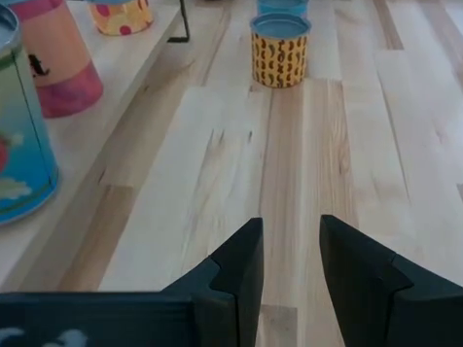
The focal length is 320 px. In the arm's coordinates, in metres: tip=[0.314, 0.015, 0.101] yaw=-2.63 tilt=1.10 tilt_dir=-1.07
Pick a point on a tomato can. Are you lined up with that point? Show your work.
Tomato can: pixel (2, 167)
Where the gripper would land if it went straight down: (276, 331)
Error right in the picture ≈ -0.150 m
Error up in the picture ≈ 0.058 m
Picture right, in the arm's axes = (cos(yaw), sin(yaw)) = (cos(-2.63), sin(-2.63)) = (-0.872, -0.490)
Picture up, in the arm's axes = (-sin(yaw), cos(yaw)) = (0.490, -0.872)
Move = error right × picture right + error up × picture up = -0.150 × (-0.872, -0.490) + 0.058 × (0.490, -0.872) = (0.159, 0.023) m
New position = tip + move = (0.314, 0.015) + (0.159, 0.023) = (0.473, 0.038) m
Length of the move = √(0.159² + 0.023²) = 0.161 m
Lined up (within 0.02 m)? 0.161 ≥ 0.02, so no
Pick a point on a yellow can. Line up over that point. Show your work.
Yellow can: pixel (281, 29)
Where the gripper would land if it went straight down: (276, 331)
Error right in the picture ≈ 0.011 m
Error up in the picture ≈ 0.268 m
Picture right, in the arm's axes = (cos(yaw), sin(yaw)) = (cos(-2.63), sin(-2.63)) = (-0.872, -0.490)
Picture up, in the arm's axes = (-sin(yaw), cos(yaw)) = (0.490, -0.872)
Move = error right × picture right + error up × picture up = 0.011 × (-0.872, -0.490) + 0.268 × (0.490, -0.872) = (0.122, -0.239) m
New position = tip + move = (0.314, 0.015) + (0.122, -0.239) = (0.436, -0.224) m
Length of the move = √(0.122² + (-0.239)²) = 0.268 m
Lined up before moving (within 0.02 m)? 0.268 ≥ 0.02, so no
